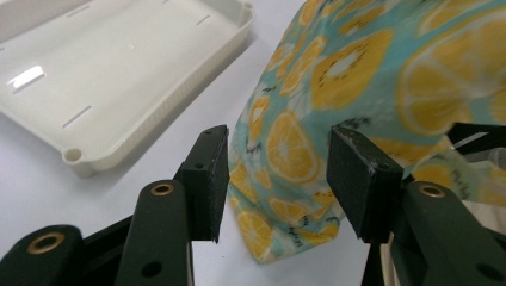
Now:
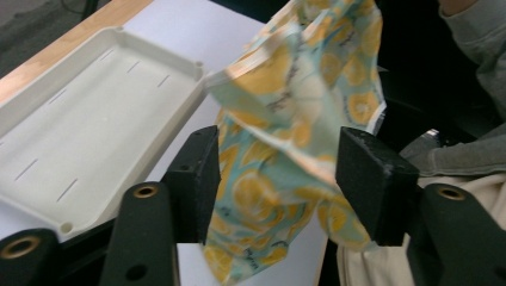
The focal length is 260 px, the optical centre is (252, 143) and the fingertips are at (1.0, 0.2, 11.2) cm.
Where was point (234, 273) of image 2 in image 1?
[275, 247]
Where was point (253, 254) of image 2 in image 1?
[307, 225]
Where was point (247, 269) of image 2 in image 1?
[290, 246]
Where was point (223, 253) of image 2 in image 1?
[262, 221]
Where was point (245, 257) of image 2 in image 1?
[287, 231]
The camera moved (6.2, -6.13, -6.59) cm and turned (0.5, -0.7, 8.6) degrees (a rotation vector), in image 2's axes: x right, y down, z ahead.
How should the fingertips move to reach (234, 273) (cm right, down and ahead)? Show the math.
Same point in image 1: (275, 247)
Lens distortion: small
With the camera's turn undone = (275, 247) rotated by (-0.5, 0.7, -8.6) degrees = (294, 245)
Disparity in x = 294 - 234 = 60 px
Pixels from centre = 294 - 252 = 42 px
Depth = (focal length · move right - pixels from centre · move ahead) / disparity = (260 · 6.2 - 42 · (-6.59)) / 60 = (1612 - (-276.78)) / 60 = 1888.78 / 60 = 31.5 cm
Right of the camera ≈ -2.2 cm
Down from the camera ≈ 15.9 cm
From the fingertips = (right, down, depth) - fingertips = (-2.2, 15.9, 31.5) - (1.0, 0.2, 11.2) = (-3.2, 15.7, 20.3) cm
Between the fingers? no
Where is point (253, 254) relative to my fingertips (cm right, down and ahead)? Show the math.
Same point in image 1: (307, 225)
Lens distortion: small
With the camera's turn undone = (307, 225) rotated by (-0.5, 0.7, -8.6) degrees = (322, 218)
Disparity in x = 322 - 253 = 69 px
Pixels from centre = 322 - 252 = 70 px
Depth = (focal length · move right - pixels from centre · move ahead) / disparity = (260 · 6.2 - 70 · (-6.59)) / 69 = (1612 - (-461.3)) / 69 = 2073.3 / 69 = 30.0 cm
Right of the camera = (x - centre x) · depth / focal length = (253 - 252) · 30.0 / 260 = 0.1 cm
Down from the camera = (y - centre y) · depth / focal length = (254 - 143) · 30.0 / 260 = 12.8 cm
From the fingertips = (right, down, depth) - fingertips = (0.1, 12.8, 30.0) - (1.0, 0.2, 11.2) = (-0.9, 12.6, 18.8) cm
Between the fingers? no
